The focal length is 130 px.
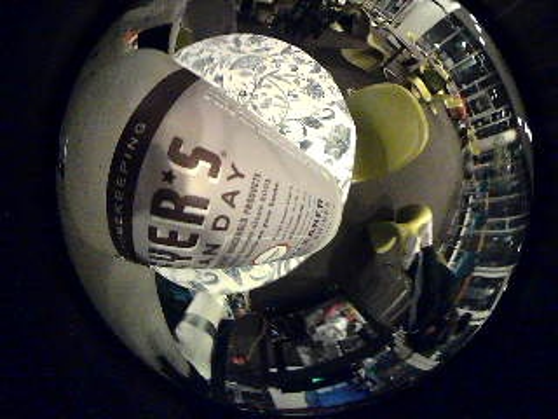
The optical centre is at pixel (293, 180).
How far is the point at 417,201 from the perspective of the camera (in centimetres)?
149.8

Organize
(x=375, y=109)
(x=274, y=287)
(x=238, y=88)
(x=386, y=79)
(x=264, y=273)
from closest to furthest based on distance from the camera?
(x=264, y=273) < (x=238, y=88) < (x=375, y=109) < (x=274, y=287) < (x=386, y=79)

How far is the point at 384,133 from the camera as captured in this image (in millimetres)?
535

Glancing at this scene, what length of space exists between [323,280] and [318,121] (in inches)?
58.38

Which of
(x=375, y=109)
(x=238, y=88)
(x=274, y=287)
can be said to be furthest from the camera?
(x=274, y=287)

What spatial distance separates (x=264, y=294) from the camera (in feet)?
3.291

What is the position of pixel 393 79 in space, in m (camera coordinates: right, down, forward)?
(1.649, -1.654, 1.596)

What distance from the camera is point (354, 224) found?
1.279 metres

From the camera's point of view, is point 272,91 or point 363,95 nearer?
point 272,91

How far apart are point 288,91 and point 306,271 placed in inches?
55.76

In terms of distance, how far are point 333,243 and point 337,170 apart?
1.137m

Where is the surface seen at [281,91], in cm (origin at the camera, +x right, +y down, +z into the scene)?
(-4.5, -24.6, 34.6)

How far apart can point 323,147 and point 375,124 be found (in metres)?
0.406

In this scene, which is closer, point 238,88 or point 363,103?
point 238,88

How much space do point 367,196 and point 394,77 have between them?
7.259ft

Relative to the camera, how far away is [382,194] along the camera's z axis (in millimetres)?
1385

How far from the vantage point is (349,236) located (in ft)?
4.106

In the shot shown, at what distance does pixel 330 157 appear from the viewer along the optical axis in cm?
34.8

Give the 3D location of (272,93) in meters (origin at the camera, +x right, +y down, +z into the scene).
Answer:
(-0.070, -0.237, 0.340)

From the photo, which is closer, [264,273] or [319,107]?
[264,273]

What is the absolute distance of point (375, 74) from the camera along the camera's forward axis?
1.503 metres

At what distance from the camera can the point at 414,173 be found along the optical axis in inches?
60.70

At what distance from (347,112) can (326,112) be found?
0.243 ft
